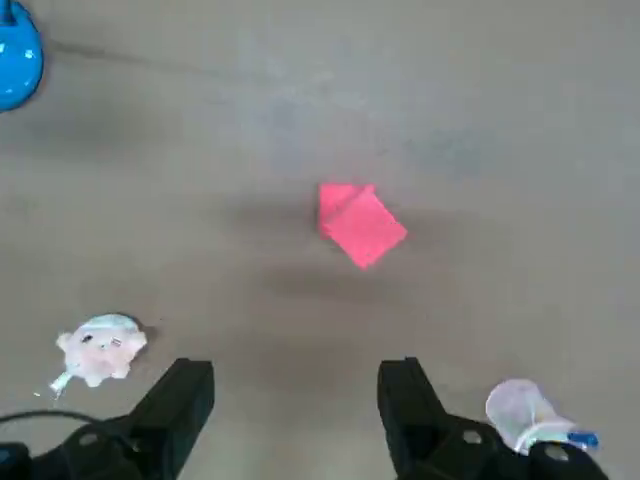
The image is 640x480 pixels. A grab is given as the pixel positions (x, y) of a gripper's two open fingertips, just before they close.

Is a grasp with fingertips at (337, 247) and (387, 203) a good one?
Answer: Yes

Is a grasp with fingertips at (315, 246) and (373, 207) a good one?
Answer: No

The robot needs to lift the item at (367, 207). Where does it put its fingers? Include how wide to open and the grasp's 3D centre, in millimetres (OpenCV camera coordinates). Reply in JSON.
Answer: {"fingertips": [[332, 248], [389, 198]], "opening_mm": 80, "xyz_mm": [40, -22, 412]}

